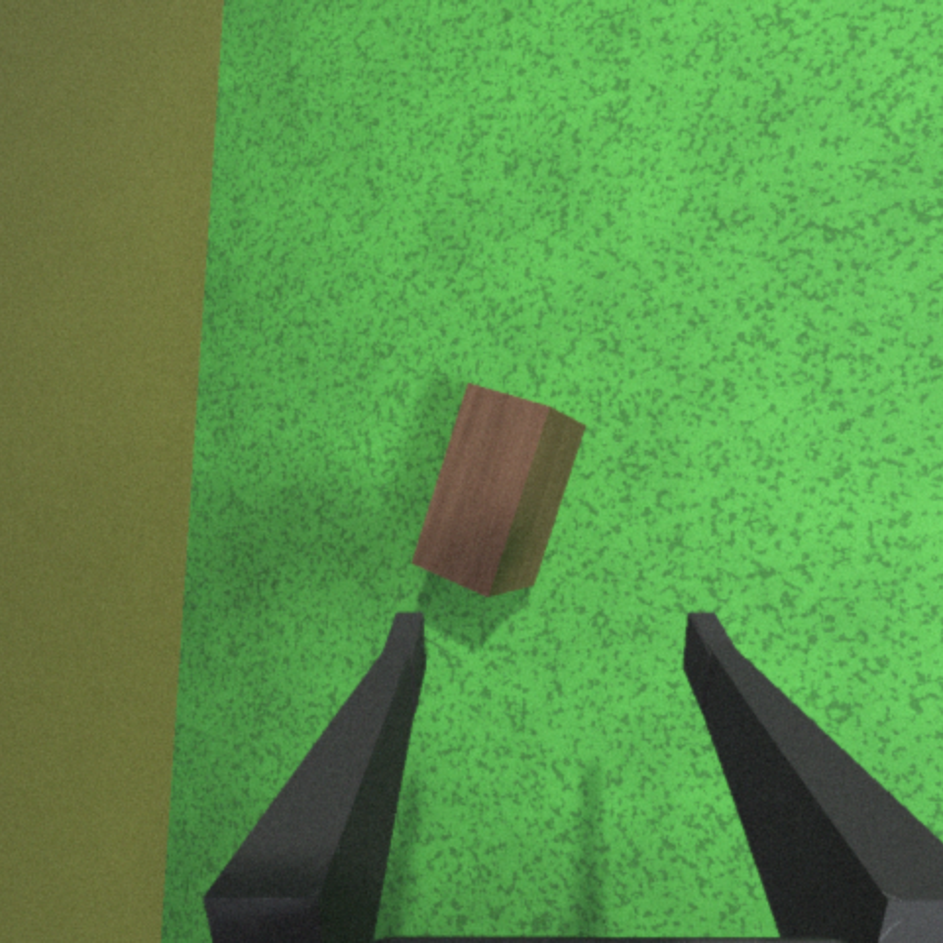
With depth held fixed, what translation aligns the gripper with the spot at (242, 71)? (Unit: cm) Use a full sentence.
Lining the jaws up with the spot at (242, 71) requires a translation of 19.0 cm to the left and 21.3 cm up.
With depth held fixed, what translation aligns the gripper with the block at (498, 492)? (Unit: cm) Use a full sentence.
Lining the jaws up with the block at (498, 492) requires a translation of 1.7 cm to the left and 0.1 cm up.
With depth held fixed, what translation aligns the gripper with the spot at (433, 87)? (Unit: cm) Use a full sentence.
Lining the jaws up with the spot at (433, 87) requires a translation of 5.6 cm to the left and 18.6 cm up.
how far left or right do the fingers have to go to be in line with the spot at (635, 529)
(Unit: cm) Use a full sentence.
Relative to the jaws, the side-to-side position of the spot at (635, 529) is 4.6 cm to the right.
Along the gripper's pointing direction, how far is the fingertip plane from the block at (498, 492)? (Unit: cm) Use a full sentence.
Along the tool axis, the block at (498, 492) sits beyond the tool tip by 10.6 cm.
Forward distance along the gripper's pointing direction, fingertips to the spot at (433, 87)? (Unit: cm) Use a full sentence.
Along where the gripper points, the separation between its tips and the spot at (433, 87) is 26.4 cm.
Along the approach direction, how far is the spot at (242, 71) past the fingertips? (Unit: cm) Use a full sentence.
In the gripper's forward direction, the gap from the tips to the spot at (242, 71) measures 33.6 cm.
